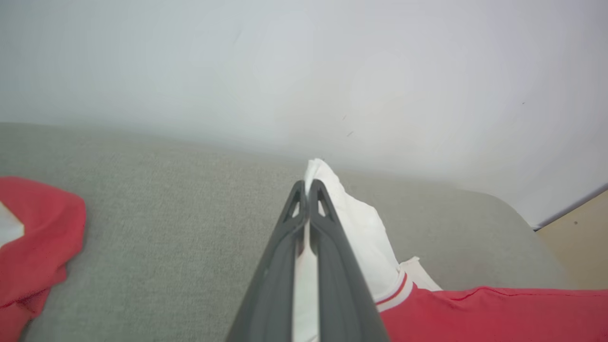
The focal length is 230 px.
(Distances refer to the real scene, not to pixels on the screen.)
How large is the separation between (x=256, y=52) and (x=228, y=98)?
9.8 centimetres

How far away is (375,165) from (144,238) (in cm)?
51.7

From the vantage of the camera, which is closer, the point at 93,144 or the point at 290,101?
the point at 93,144

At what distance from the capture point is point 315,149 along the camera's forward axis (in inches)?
21.25

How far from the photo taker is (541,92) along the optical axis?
500 millimetres

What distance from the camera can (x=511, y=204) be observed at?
2.734 feet

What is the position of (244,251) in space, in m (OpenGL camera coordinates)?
(-0.064, -0.076, -0.249)

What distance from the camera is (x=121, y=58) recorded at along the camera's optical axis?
35.7 centimetres

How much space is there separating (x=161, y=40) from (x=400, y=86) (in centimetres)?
42.9

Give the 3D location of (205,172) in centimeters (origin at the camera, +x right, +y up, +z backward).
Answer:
(-13.5, 1.2, -31.6)

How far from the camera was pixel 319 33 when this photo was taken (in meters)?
0.374

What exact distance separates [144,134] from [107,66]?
13.1 centimetres

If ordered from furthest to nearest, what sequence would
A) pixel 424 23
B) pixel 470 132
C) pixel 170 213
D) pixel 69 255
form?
pixel 470 132, pixel 424 23, pixel 170 213, pixel 69 255

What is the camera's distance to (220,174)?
0.322 meters

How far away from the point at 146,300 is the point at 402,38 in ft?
1.660

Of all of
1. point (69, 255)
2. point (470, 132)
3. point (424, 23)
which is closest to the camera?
point (69, 255)

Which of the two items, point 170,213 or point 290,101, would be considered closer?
point 170,213

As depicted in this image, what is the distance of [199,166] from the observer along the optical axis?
12.67 inches

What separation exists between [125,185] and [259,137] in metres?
0.278

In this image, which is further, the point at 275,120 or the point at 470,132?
the point at 470,132

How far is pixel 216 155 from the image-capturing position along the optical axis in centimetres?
35.0

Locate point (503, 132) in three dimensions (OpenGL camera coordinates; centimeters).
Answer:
(50.6, 12.5, -57.3)

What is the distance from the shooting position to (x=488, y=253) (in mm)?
381
